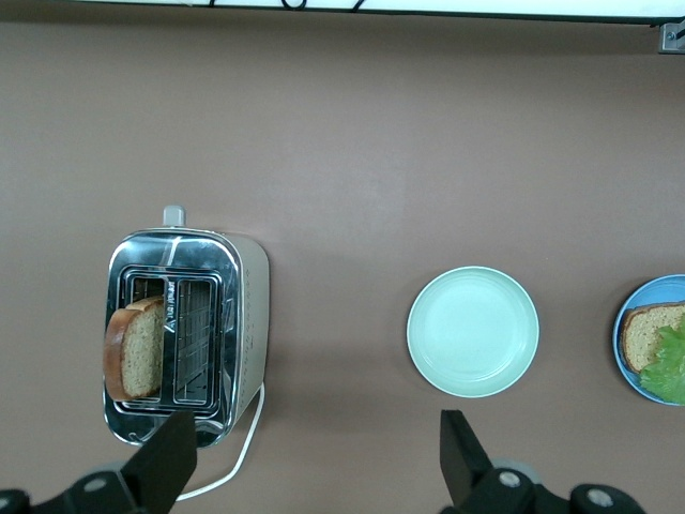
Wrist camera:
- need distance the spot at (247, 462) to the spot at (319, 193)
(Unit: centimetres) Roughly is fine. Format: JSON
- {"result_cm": 43}
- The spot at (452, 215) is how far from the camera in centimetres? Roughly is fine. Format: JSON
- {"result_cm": 64}
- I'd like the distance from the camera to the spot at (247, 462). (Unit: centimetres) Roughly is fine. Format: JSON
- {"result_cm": 65}
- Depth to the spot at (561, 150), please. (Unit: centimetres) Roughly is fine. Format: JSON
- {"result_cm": 63}
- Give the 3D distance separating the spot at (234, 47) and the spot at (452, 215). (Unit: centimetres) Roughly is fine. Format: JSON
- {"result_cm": 42}
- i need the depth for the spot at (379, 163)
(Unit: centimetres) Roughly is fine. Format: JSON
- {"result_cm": 64}
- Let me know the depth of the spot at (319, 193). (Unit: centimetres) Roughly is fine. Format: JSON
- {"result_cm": 64}
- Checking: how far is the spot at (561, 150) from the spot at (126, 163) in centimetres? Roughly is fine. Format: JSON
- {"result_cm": 67}
